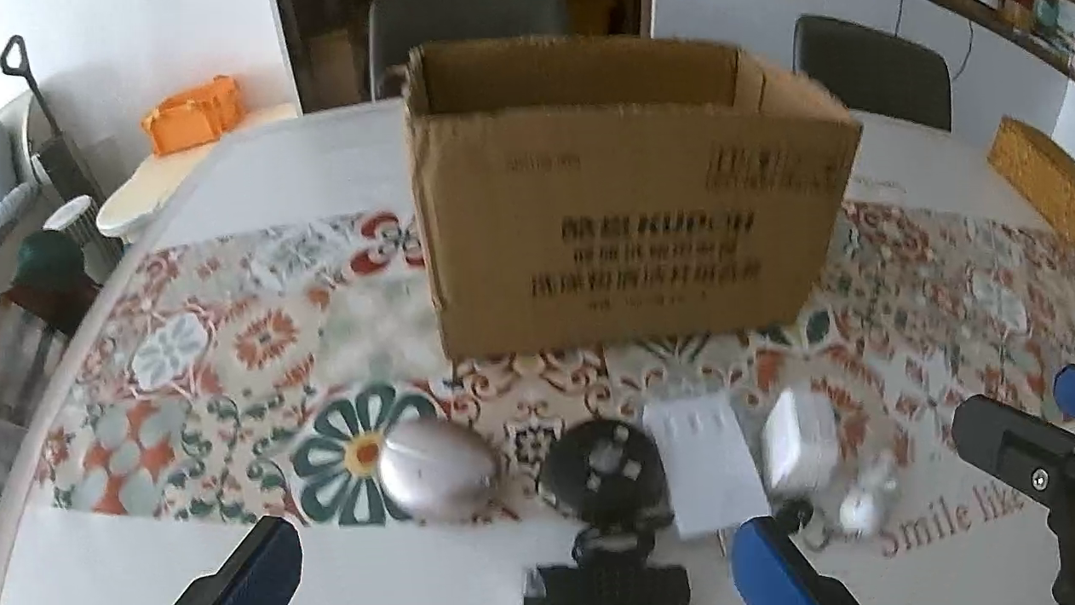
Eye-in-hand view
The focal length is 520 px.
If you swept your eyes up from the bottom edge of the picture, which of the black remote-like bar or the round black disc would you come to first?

the black remote-like bar

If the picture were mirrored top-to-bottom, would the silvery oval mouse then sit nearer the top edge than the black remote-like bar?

no

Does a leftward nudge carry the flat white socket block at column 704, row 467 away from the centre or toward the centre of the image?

toward the centre

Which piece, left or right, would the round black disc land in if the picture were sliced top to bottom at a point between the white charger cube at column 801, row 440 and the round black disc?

left

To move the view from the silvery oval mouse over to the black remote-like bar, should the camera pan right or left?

right

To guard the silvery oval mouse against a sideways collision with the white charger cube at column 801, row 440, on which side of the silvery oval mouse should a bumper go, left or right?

right

